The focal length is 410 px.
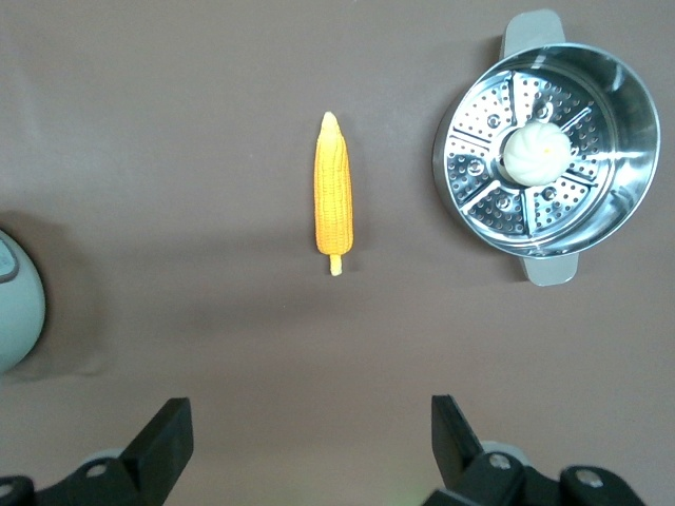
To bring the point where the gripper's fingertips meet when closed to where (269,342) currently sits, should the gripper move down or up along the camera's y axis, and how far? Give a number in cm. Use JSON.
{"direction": "down", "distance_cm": 6.8}

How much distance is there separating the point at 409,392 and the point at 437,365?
59mm

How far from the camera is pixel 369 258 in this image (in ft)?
1.858

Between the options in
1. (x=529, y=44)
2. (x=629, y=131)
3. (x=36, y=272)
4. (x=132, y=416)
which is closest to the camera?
(x=529, y=44)

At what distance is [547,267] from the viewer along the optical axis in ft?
1.552

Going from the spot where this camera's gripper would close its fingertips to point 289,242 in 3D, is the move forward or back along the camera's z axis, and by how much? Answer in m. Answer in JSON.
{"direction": "forward", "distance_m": 0.404}

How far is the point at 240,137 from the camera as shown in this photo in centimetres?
54.2

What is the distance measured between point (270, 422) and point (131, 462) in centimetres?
55.0

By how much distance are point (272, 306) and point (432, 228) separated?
0.822 ft

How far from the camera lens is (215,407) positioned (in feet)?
2.044

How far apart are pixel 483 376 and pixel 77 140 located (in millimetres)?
659

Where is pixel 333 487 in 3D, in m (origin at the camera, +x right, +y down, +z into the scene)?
(-0.010, 0.367, 0.639)

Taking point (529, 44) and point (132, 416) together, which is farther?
point (132, 416)

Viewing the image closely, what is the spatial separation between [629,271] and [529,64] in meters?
0.307

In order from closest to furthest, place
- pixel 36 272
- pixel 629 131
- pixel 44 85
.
pixel 629 131, pixel 44 85, pixel 36 272

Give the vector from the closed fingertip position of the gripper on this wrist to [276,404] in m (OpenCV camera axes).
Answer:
(-0.085, 0.167, 0.452)

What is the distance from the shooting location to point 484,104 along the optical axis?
49.8cm

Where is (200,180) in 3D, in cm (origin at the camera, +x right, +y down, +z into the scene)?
(-19.0, -10.1, 55.6)

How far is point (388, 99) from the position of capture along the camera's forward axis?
52.2 centimetres

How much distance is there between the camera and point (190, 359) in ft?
2.005

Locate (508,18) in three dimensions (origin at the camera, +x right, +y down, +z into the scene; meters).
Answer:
(0.206, -0.288, 0.493)

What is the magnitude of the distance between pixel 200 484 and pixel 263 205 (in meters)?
0.463

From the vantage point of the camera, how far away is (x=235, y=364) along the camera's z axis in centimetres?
60.7

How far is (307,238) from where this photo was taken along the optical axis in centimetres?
56.6

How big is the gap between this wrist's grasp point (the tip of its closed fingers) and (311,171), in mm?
420

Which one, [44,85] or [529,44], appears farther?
[44,85]

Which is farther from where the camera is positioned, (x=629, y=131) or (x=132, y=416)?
(x=132, y=416)
